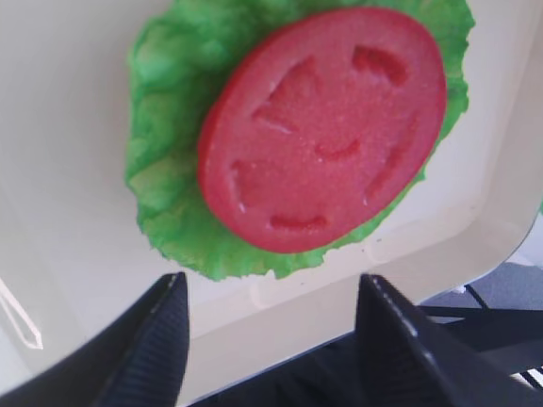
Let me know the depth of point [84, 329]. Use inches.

The camera is separated from point [84, 329] by 7.2 inches.

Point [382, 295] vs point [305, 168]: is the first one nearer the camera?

Yes

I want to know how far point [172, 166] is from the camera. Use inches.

From where the picture was taken, point [172, 166] is about 5.1 inches away.

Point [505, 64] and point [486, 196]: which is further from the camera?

Of point [505, 64] and point [486, 196], the one farther from the camera is point [486, 196].

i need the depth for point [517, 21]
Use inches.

From the lens, point [517, 21] is about 7.2 inches away.

